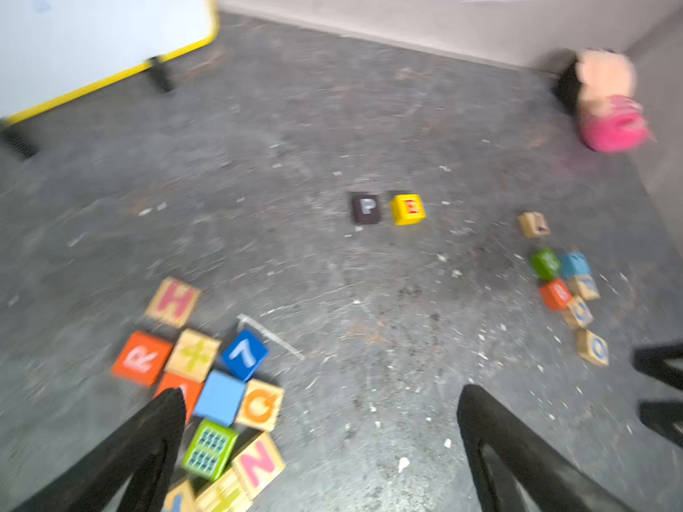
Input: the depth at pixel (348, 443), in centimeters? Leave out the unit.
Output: 26.1
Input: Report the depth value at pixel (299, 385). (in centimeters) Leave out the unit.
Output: 26.0
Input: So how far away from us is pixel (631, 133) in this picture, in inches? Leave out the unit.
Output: 20.1
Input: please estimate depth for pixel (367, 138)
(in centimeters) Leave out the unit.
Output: 37.3
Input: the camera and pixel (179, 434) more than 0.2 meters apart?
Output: Nope
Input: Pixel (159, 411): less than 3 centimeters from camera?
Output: Nope
